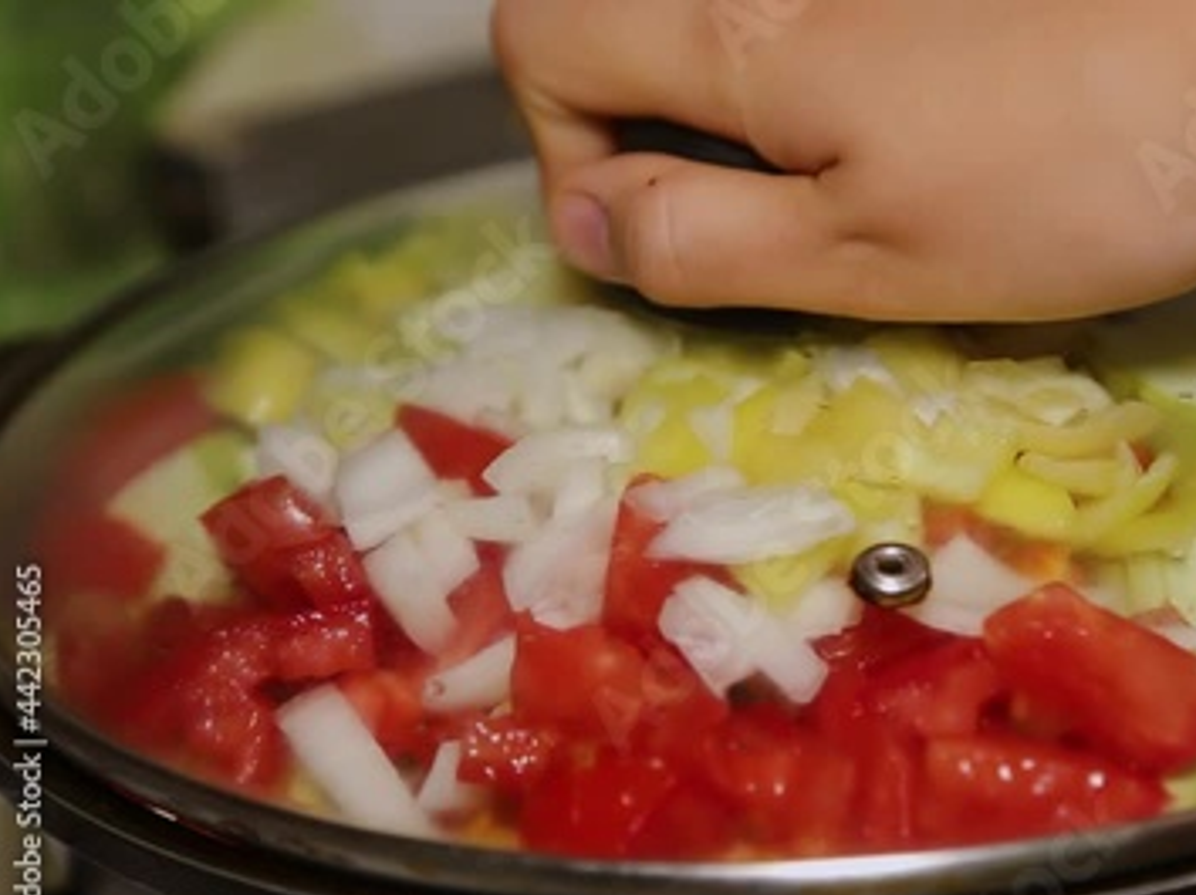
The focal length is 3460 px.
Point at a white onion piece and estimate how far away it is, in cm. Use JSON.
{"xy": [755, 525], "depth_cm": 55.7}
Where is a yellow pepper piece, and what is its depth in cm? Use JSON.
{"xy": [261, 376], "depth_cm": 65.1}
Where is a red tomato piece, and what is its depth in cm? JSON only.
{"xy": [1113, 680], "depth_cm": 53.0}
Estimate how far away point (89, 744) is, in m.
0.54
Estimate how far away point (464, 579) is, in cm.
57.0
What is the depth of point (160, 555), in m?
0.61
